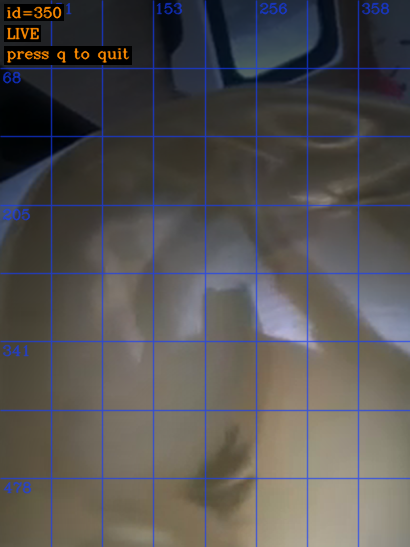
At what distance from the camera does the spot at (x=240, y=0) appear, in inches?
approximately 14.3 inches
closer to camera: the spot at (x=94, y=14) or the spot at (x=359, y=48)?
the spot at (x=94, y=14)
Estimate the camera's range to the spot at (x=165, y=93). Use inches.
approximately 16.8 inches
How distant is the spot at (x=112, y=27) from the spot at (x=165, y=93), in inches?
approximately 2.3 inches
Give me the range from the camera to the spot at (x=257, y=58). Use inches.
approximately 15.0 inches
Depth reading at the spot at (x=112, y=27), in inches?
approximately 15.2 inches
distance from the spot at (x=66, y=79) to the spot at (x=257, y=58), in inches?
approximately 4.5 inches
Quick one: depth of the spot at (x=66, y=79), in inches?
approximately 15.2 inches
